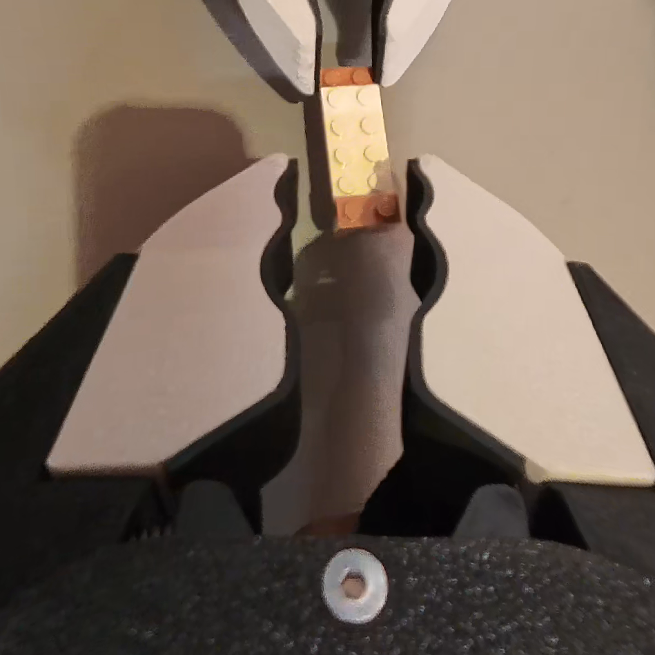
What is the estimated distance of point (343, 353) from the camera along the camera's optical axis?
0.171 metres

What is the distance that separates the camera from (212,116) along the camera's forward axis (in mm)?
160

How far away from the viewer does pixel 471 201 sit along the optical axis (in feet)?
0.347

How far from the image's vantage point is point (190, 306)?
0.284 feet

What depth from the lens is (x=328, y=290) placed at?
0.169 meters

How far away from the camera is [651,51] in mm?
182

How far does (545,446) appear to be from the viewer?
0.230 ft

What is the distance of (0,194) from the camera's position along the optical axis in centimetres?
15.3

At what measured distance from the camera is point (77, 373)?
0.078 meters

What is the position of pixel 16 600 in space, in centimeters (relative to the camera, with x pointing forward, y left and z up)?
(6.1, 2.9, -2.4)

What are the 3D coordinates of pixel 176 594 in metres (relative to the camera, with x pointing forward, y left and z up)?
(0.057, 0.013, -0.022)

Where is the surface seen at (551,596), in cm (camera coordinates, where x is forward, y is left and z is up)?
(5.6, -2.0, -2.3)
